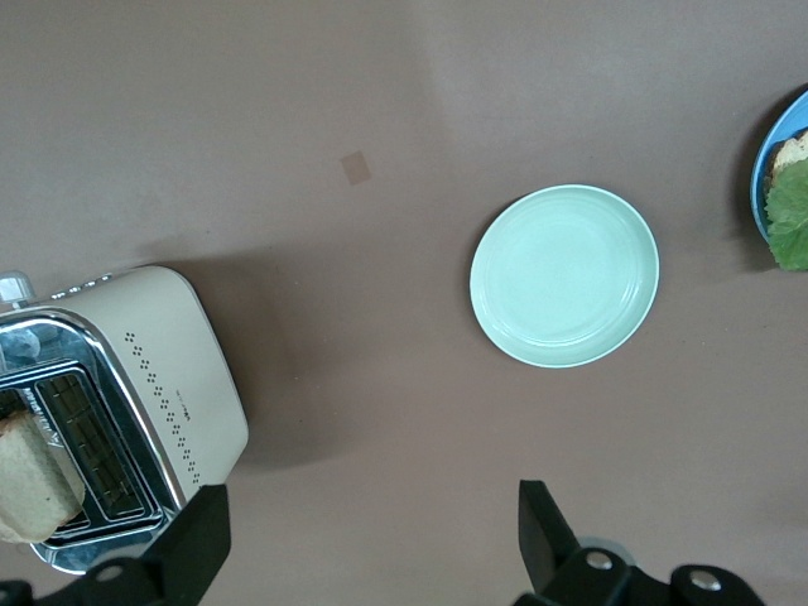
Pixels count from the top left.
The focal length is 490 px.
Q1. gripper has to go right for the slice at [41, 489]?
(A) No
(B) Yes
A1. (A)

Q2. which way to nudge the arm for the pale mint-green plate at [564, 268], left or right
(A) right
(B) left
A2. (A)

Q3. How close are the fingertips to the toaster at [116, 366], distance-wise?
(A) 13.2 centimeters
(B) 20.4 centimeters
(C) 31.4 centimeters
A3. (C)

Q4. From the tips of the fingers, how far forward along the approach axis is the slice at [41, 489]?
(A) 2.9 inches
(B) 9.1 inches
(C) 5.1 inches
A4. (B)

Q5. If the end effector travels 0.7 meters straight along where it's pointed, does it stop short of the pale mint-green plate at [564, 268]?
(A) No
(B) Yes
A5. (A)

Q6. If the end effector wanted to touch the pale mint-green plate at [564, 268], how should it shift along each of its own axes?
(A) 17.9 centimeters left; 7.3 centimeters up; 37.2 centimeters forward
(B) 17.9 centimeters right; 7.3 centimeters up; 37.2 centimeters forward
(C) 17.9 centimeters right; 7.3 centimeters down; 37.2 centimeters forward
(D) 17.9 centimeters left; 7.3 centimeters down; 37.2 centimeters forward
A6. (B)

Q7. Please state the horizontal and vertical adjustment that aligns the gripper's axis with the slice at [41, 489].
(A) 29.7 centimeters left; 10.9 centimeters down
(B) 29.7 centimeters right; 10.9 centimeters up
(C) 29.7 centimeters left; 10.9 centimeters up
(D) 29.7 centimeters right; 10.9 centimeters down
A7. (A)

